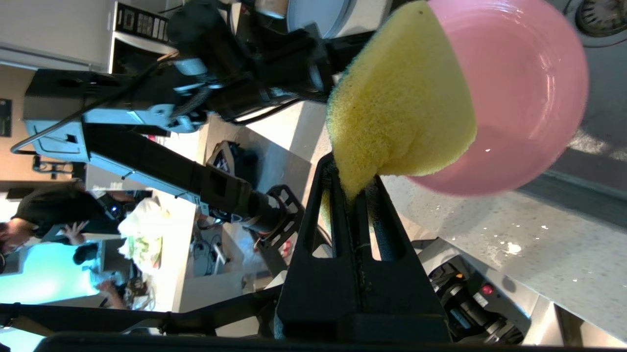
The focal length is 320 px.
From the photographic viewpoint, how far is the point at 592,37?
0.486 m

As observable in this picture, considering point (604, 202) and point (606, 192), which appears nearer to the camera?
point (604, 202)

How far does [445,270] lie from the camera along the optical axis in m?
1.110

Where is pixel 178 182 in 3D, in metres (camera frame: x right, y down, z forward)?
(-0.226, 0.009, 0.521)

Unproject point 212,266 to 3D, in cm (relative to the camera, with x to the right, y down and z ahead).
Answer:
(-103.8, 91.1, 319.5)

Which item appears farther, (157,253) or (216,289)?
(216,289)

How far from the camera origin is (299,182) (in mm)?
2188

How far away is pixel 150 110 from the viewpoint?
1.155 feet

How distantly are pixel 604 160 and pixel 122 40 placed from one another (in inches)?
55.03

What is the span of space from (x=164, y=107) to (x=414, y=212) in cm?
36.6

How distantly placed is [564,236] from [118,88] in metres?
0.524

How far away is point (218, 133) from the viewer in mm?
3217

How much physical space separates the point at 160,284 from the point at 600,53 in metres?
1.814

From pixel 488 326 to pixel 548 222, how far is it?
84.2 centimetres

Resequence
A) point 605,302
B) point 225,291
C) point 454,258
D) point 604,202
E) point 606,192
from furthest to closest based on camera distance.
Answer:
point 225,291, point 454,258, point 606,192, point 604,202, point 605,302

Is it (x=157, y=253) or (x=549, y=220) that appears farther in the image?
(x=157, y=253)

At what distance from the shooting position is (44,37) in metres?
1.367

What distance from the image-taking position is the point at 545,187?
1.383ft

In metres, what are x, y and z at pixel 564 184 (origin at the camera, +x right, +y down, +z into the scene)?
(0.384, 0.012, 0.478)

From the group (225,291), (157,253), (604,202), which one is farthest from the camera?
(225,291)

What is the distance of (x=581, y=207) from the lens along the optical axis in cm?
35.5

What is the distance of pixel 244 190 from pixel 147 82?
0.319 meters

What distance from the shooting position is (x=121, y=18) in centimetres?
111.2
